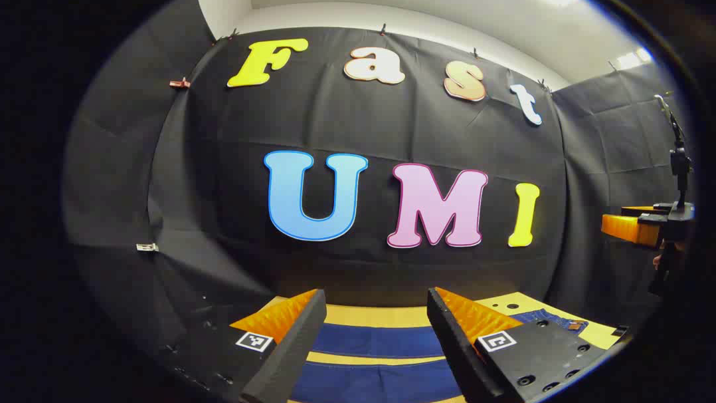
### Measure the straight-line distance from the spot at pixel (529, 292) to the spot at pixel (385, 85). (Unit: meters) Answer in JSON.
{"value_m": 1.199}

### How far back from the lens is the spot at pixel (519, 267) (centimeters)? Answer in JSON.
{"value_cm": 66.6}

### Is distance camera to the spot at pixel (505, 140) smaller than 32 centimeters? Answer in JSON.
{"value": false}

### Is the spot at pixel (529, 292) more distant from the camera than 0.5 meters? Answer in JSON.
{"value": true}

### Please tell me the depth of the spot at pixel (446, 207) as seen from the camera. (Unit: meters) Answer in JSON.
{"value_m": 0.659}

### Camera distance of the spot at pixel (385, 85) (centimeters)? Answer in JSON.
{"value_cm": 66.1}

